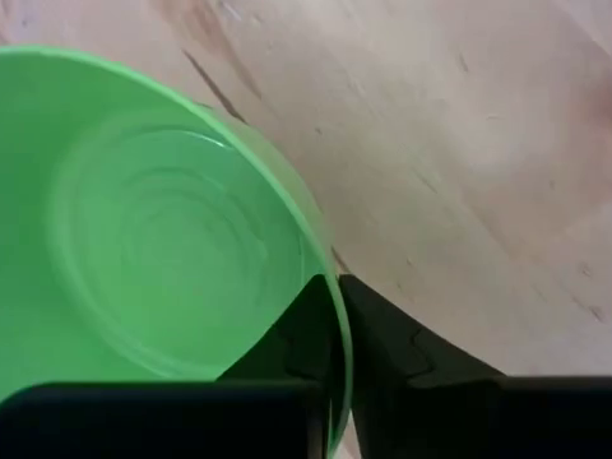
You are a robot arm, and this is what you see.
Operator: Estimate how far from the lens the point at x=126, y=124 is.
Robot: ~12.4 centimetres
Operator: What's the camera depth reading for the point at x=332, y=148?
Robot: ~13.0 centimetres
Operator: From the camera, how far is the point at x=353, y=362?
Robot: ~8.7 centimetres
